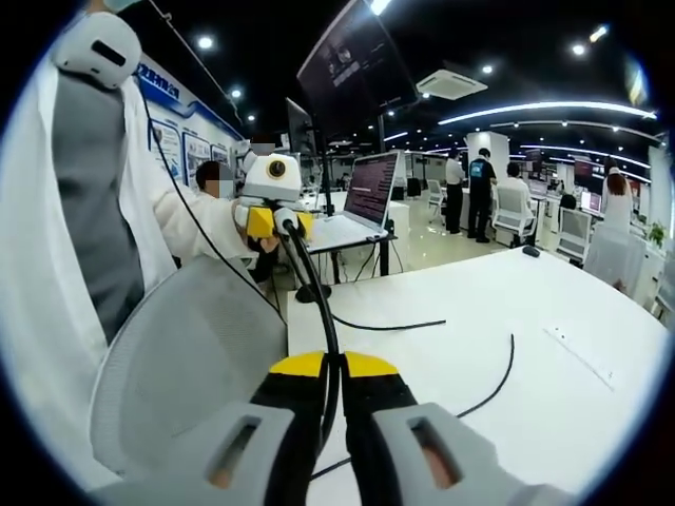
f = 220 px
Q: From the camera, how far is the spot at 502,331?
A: 38.1 centimeters
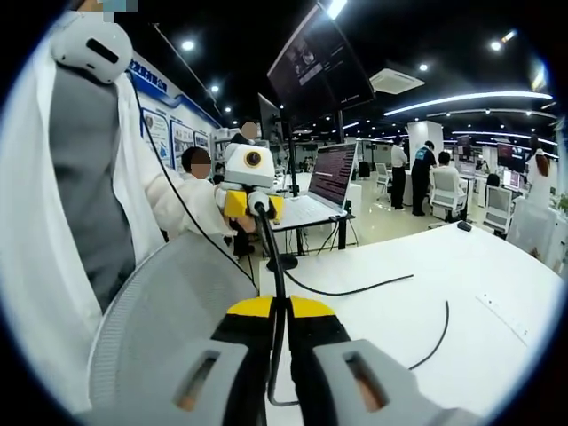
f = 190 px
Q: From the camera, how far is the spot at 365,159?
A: 515.6 centimeters
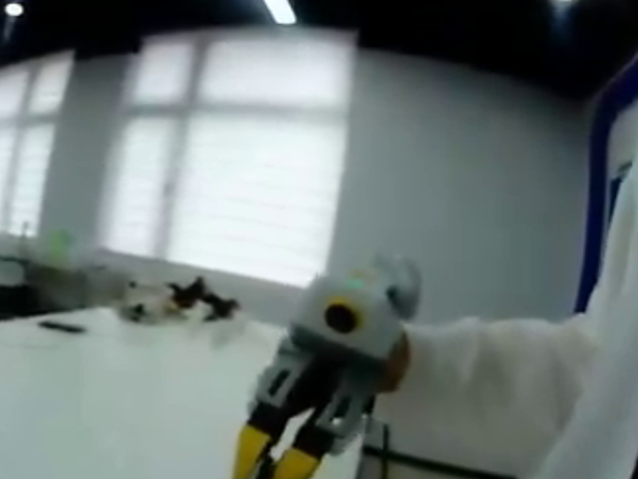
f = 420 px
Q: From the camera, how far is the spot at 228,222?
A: 259.9 centimeters
